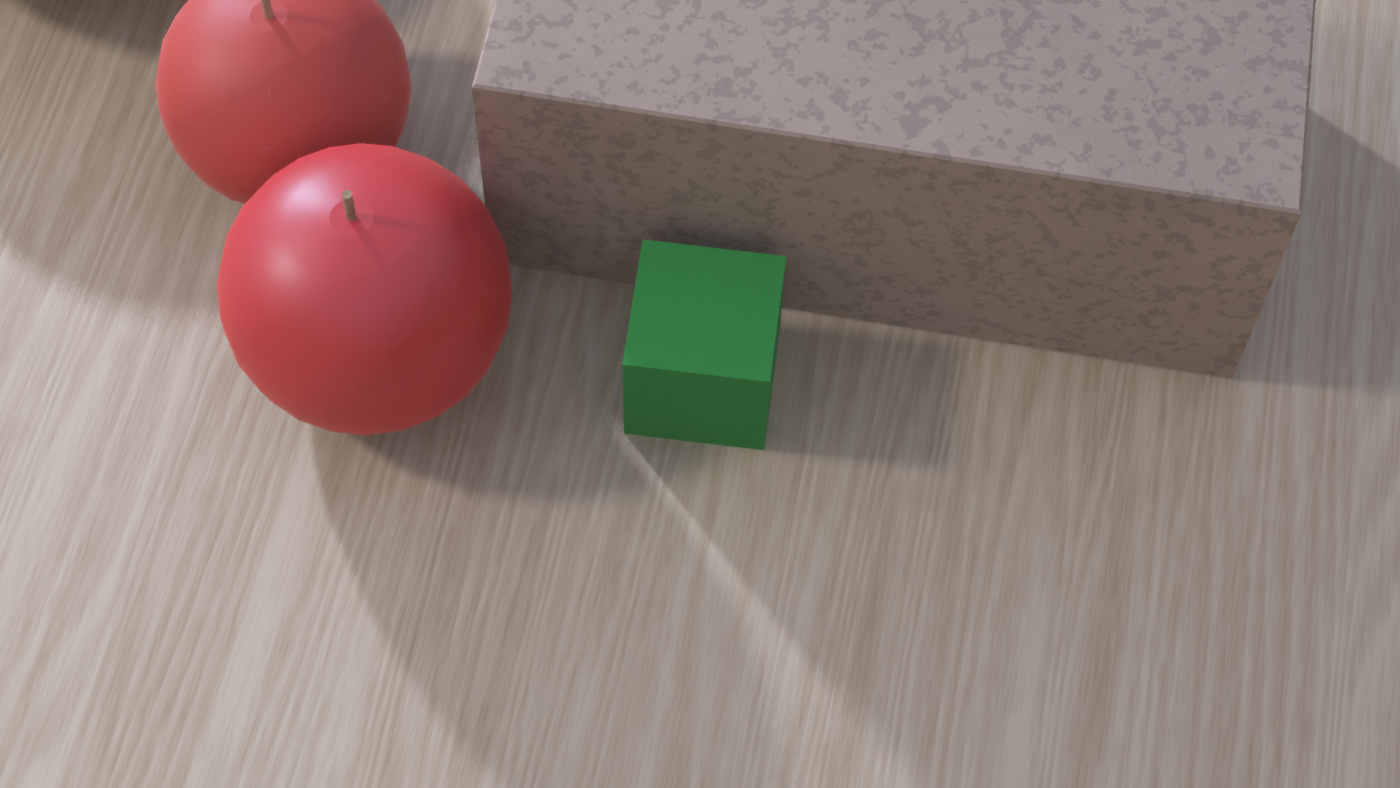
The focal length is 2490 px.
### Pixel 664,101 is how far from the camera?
61.6 cm

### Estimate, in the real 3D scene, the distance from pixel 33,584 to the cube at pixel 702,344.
18.3 cm

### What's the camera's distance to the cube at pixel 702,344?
63.6 cm

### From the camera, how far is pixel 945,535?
65.3 cm

